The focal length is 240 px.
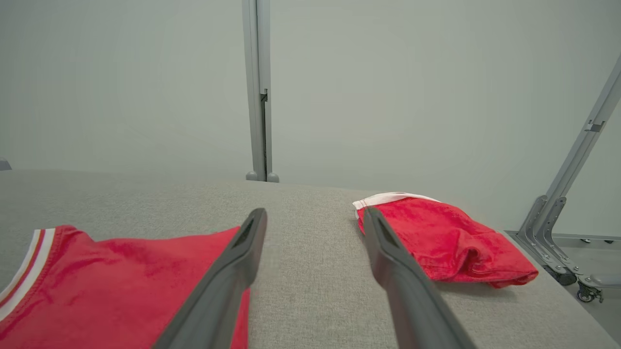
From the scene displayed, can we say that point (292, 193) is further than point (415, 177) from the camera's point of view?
No

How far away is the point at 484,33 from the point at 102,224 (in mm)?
907

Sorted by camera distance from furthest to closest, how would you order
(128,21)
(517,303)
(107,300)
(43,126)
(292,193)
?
(43,126) > (128,21) > (292,193) > (517,303) > (107,300)

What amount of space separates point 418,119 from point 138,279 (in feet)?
2.464

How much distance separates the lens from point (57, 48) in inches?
26.33

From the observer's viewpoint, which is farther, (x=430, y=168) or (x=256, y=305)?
(x=430, y=168)

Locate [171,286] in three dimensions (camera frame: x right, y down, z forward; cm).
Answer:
(-12.1, 8.0, 20.7)

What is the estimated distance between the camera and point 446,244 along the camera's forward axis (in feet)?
0.870

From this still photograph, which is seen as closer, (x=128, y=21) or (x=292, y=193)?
(x=292, y=193)

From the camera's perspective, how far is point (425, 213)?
323 mm

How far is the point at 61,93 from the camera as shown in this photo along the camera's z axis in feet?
2.395

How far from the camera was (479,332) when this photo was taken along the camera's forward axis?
221mm

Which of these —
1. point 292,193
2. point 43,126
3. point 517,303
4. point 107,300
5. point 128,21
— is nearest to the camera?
point 107,300

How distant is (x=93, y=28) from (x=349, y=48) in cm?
72.1

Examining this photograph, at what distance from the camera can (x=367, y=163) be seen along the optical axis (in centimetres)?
78.0

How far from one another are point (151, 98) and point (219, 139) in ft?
0.764

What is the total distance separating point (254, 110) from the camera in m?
0.728

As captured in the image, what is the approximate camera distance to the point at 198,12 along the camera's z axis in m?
0.619

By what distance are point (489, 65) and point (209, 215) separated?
793mm

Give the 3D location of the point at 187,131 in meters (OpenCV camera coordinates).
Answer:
(-0.393, -0.203, 0.765)

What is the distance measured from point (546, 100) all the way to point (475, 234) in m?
0.684

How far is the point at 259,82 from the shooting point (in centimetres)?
69.7

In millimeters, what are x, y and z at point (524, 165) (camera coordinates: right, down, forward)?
(686, -93, 750)
